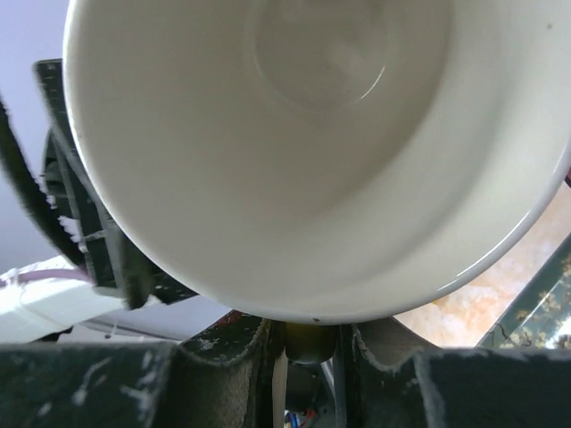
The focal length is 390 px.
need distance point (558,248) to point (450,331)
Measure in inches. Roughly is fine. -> That's roughly 6 in.
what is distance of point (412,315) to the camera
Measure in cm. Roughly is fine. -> Depth: 47 cm.
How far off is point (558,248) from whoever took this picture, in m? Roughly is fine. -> Point (558,248) sits about 0.34 m away.
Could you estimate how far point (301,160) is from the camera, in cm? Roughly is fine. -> It's about 11 cm away.
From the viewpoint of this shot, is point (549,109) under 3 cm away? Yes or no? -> no
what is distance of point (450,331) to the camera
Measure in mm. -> It's roughly 420 mm from the lens.
